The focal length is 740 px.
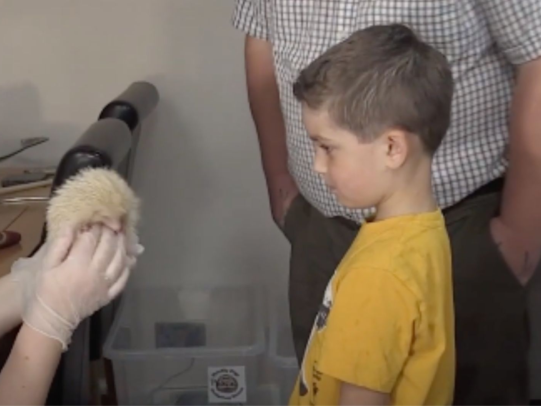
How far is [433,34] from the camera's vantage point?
1048 millimetres

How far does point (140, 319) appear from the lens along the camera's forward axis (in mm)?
1992

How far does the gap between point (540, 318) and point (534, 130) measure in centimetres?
87

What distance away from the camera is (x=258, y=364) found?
66.1 inches

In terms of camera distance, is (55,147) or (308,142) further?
(55,147)

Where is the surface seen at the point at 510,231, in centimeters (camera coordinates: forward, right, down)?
(112, 37, 4)

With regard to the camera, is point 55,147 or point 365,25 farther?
point 55,147

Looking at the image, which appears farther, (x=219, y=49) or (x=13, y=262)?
(x=219, y=49)

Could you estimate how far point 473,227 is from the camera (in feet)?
3.70

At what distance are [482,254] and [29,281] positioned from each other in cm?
66

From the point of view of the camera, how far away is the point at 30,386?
0.80 m

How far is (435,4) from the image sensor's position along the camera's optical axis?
103cm

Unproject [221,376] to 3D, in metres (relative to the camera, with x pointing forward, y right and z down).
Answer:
(1.66, -0.11, 0.39)

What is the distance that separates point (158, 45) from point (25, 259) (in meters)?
0.97

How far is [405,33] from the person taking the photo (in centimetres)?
88

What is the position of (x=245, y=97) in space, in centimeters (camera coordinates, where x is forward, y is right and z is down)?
(189, -6, -27)

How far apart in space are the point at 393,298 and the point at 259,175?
1.15 meters

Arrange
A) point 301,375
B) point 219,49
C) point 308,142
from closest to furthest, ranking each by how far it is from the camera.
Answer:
point 301,375, point 308,142, point 219,49

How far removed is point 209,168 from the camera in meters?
1.94

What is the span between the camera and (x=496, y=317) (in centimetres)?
114

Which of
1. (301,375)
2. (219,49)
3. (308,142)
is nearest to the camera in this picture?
(301,375)

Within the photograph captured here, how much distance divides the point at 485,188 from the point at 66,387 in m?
0.69

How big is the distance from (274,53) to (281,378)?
0.79 meters
